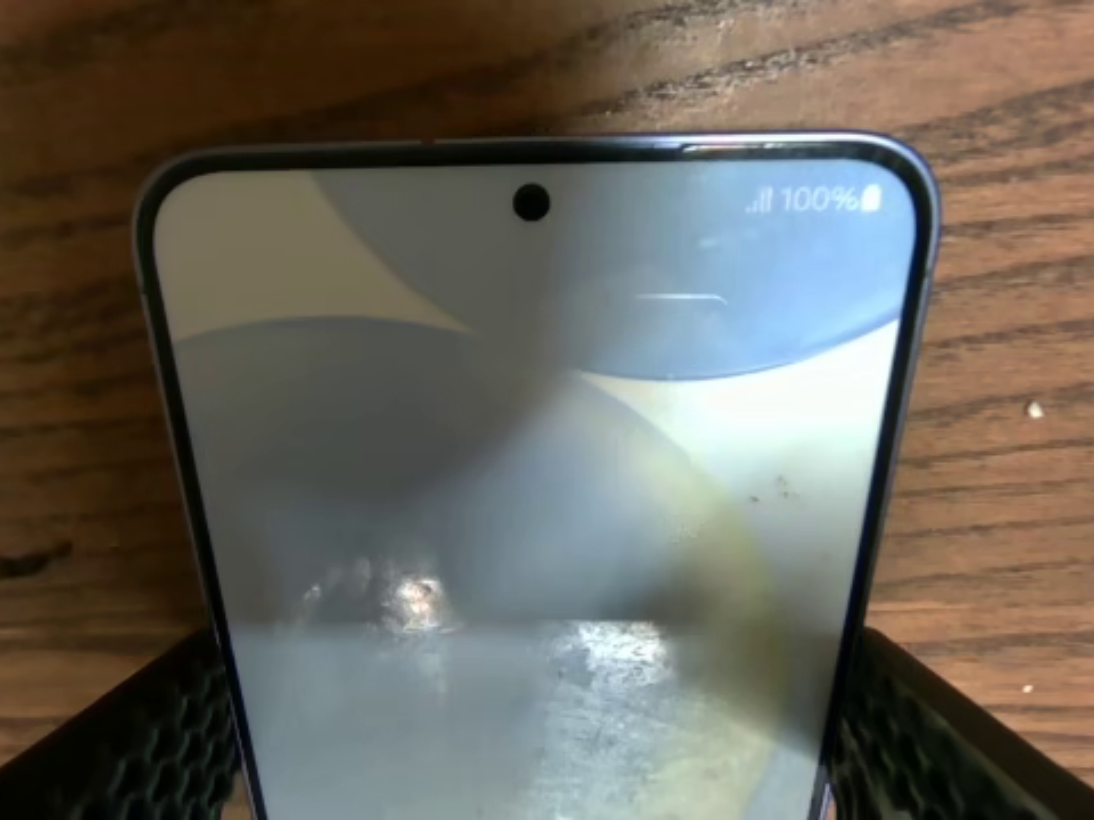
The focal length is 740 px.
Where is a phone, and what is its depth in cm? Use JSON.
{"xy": [536, 351], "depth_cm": 7.2}
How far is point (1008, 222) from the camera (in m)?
0.076
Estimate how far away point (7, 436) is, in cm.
8.4
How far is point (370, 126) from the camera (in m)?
0.072
